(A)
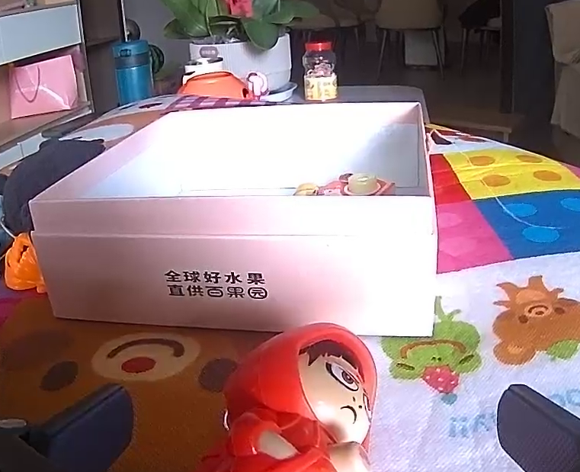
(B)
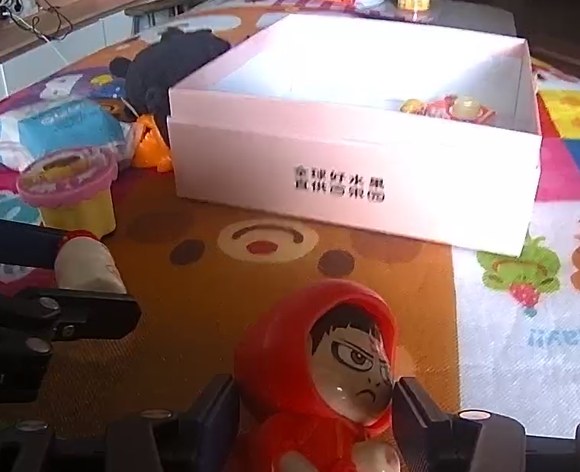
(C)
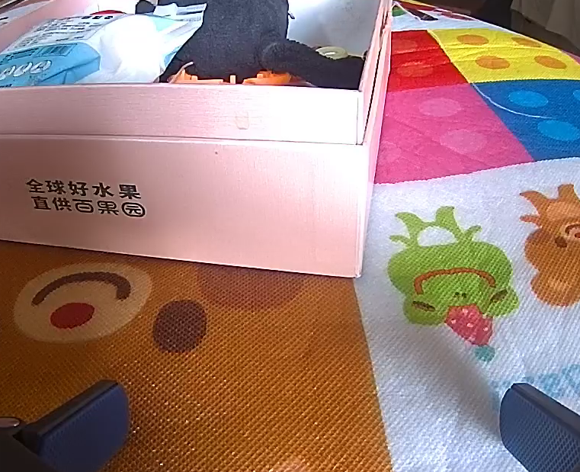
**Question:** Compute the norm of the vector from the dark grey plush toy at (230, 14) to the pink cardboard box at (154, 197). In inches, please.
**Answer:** 4.7

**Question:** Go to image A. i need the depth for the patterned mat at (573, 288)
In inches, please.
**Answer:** 10.4

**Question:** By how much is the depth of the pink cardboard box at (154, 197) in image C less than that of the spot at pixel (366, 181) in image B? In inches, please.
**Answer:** 3.8

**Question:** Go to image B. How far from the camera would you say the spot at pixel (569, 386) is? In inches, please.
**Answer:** 8.2

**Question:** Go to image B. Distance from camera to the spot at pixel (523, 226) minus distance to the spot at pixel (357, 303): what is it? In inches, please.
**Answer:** 5.0

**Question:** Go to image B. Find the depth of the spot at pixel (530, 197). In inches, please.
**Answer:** 10.3

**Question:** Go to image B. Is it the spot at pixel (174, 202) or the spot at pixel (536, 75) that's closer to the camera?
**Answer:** spot at pixel (174, 202)

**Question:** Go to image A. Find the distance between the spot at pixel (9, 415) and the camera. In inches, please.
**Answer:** 8.7

